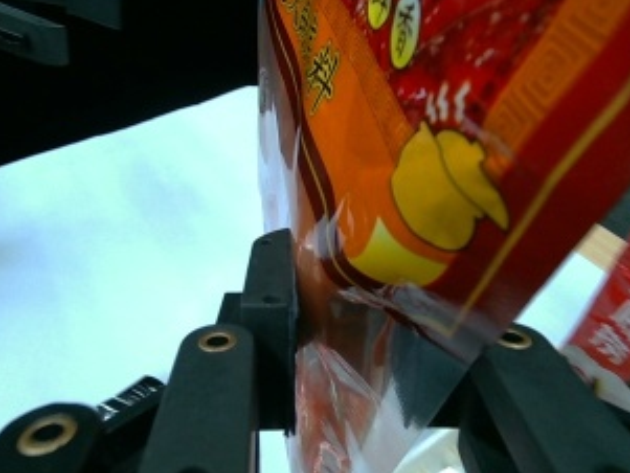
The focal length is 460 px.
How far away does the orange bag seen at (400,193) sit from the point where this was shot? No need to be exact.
That's 6 cm.
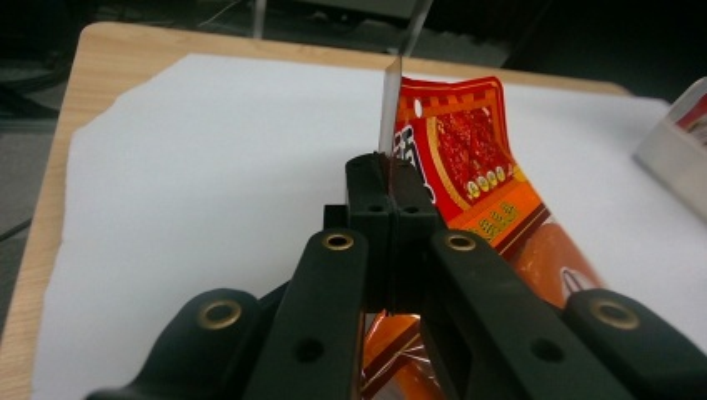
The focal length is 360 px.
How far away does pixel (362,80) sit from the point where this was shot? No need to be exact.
That's 35 cm.
